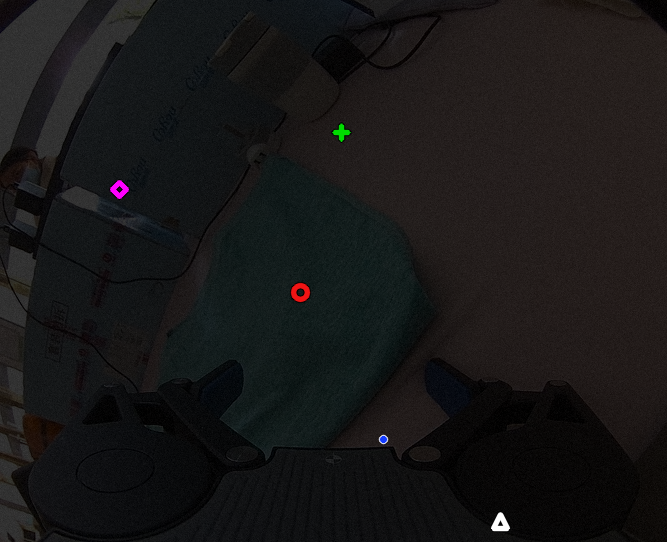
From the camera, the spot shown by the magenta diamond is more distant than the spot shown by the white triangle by thirty-four centimetres.
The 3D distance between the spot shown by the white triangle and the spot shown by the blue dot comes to thirteen centimetres.
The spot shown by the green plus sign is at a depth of twenty-nine centimetres.
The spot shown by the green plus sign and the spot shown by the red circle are eighteen centimetres apart.
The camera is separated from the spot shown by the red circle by twenty-two centimetres.
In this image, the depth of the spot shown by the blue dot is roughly fifteen centimetres.
